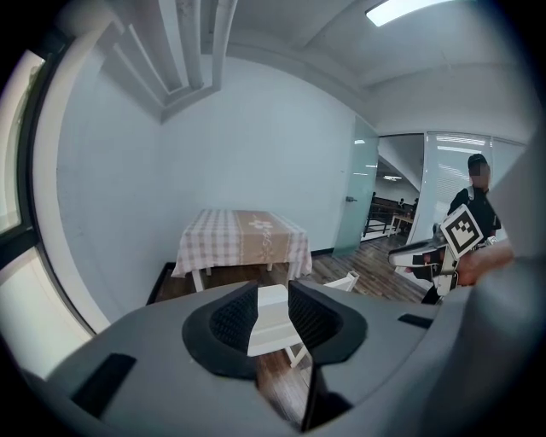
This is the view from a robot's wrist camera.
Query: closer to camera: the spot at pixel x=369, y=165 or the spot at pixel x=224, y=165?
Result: spot at pixel x=224, y=165
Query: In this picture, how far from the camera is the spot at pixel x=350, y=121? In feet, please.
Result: 5.2
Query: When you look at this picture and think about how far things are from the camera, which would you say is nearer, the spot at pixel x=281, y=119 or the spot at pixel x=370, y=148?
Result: spot at pixel x=281, y=119
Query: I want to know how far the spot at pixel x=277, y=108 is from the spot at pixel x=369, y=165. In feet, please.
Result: 6.1
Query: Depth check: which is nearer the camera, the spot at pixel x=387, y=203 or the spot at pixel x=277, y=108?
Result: spot at pixel x=277, y=108
